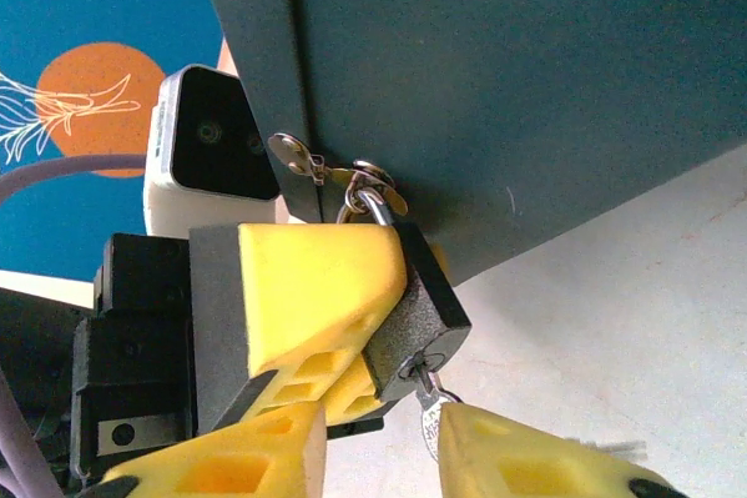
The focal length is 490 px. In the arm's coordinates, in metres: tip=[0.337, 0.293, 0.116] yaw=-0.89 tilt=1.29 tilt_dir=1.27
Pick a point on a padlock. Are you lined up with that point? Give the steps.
Padlock: at (420, 313)
Going straight down, the gripper lands at: (715, 448)
Offset right in the picture ~ 0.008 m, after correcting for the viewing angle (in raw pixels, the point is left of the landing spot)
Offset up in the picture ~ 0.021 m
Picture right, in the arm's axes = (cos(yaw), sin(yaw)) = (cos(-0.89), sin(-0.89)) = (0.629, -0.777)
Picture up, in the arm's axes = (-sin(yaw), cos(yaw)) = (0.777, 0.629)
Move = offset right * picture right + offset up * picture up = 0.008 * (0.629, -0.777) + 0.021 * (0.777, 0.629) = (0.021, 0.007) m
Target = tip + move = (0.337, 0.293) + (0.021, 0.007) = (0.358, 0.300) m
Distance to move = sqrt(0.021**2 + 0.007**2) = 0.022 m
Lined up (within 0.02 m)? 0.022 >= 0.02, so no
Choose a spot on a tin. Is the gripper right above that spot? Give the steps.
Tin: at (518, 76)
Going straight down, the gripper lands at: (715, 448)
Offset right in the picture ~ 0.049 m, after correcting for the viewing angle (in raw pixels, the point is left of the landing spot)
Offset up in the picture ~ 0.044 m
Picture right, in the arm's axes = (cos(yaw), sin(yaw)) = (cos(-0.89), sin(-0.89)) = (0.629, -0.777)
Picture up, in the arm's axes = (-sin(yaw), cos(yaw)) = (0.777, 0.629)
Move = offset right * picture right + offset up * picture up = 0.049 * (0.629, -0.777) + 0.044 * (0.777, 0.629) = (0.065, -0.010) m
Target = tip + move = (0.337, 0.293) + (0.065, -0.010) = (0.402, 0.283) m
Distance to move = sqrt(0.065**2 + (-0.010)**2) = 0.066 m
Lined up (within 0.02 m)? 0.066 >= 0.02, so no
